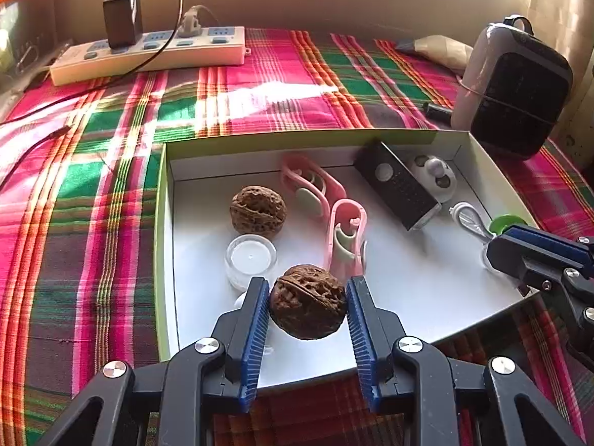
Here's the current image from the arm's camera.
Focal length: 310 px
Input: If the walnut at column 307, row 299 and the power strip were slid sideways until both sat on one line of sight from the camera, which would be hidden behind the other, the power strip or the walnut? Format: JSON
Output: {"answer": "the power strip"}
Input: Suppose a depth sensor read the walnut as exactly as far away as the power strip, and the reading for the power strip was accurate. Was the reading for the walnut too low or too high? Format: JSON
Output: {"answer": "too high"}
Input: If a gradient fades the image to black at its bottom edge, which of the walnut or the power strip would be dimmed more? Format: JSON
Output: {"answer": "the walnut"}
